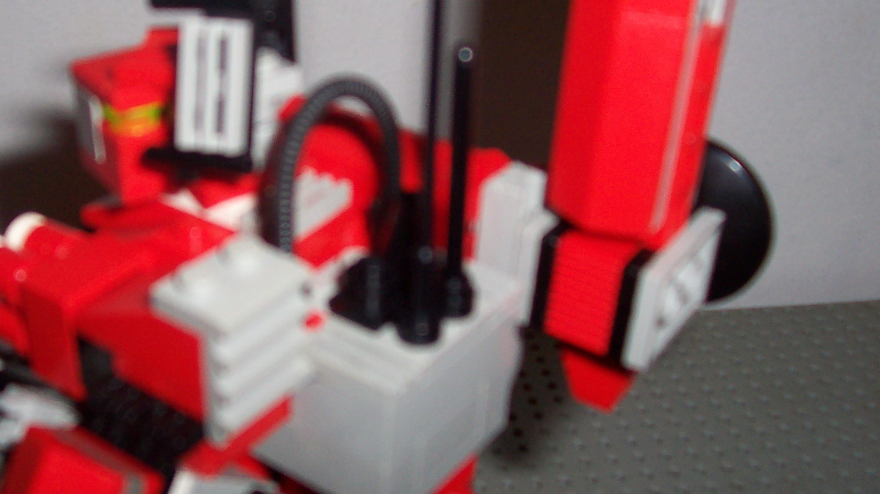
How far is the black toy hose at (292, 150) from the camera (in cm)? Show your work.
Opposite edges: (374, 85), (374, 240)
Real size ≈ 2.2 cm
Size in the image = 240 - 85 = 155 px
Focal length ≈ 1210 px
Depth = focal length × real size / size in the image = 1210 × 2.2 / 155 = 17.2 cm
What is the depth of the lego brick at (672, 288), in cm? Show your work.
Opposite edges: (724, 219), (623, 338)
Real size ≈ 2.4 cm
Size in the image = √((724 - 623)² + (338 - 219)²) = 156 px
Depth = focal length × real size / size in the image = 1210 × 2.4 / 156 = 18.6 cm
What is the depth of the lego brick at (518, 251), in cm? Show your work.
Opposite edges: (513, 161), (526, 322)
Real size ≈ 2.5 cm
Size in the image = √((526 - 513)² + (322 - 161)²) = 162 px
Depth = focal length × real size / size in the image = 1210 × 2.5 / 162 = 18.7 cm
